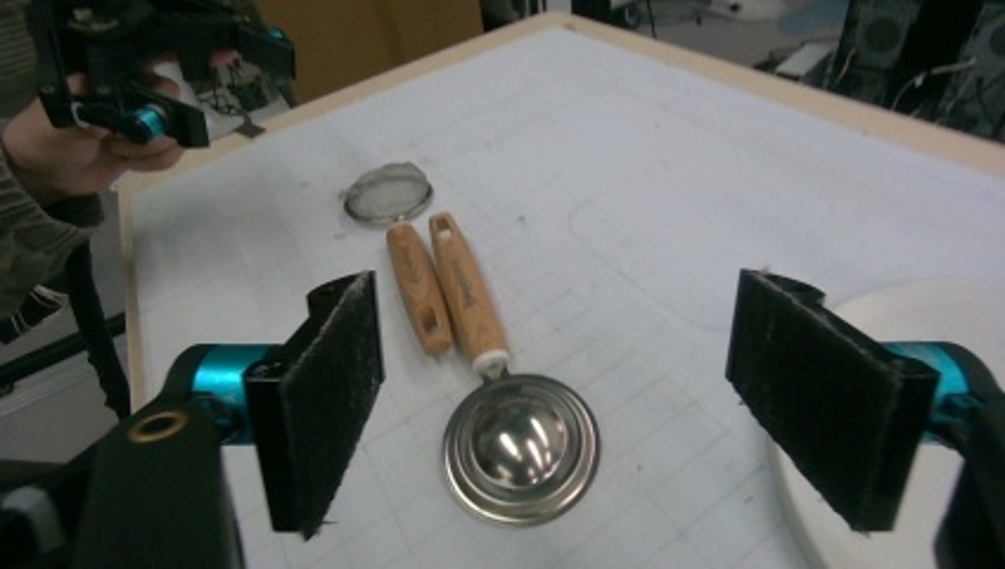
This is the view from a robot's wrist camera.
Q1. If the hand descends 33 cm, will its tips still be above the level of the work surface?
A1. No

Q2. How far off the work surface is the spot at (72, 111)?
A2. 13.9 cm

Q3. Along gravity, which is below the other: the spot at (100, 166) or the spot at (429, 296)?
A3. The spot at (429, 296)

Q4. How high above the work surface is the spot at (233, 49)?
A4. 12.7 cm

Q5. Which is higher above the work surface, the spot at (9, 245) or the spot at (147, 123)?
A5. The spot at (147, 123)

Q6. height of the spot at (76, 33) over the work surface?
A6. 16.3 cm

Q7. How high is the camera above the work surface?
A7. 22.3 cm

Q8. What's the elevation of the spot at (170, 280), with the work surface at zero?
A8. 0.0 cm

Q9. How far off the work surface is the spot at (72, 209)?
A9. 6.7 cm

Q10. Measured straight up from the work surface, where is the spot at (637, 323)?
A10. 0.0 cm

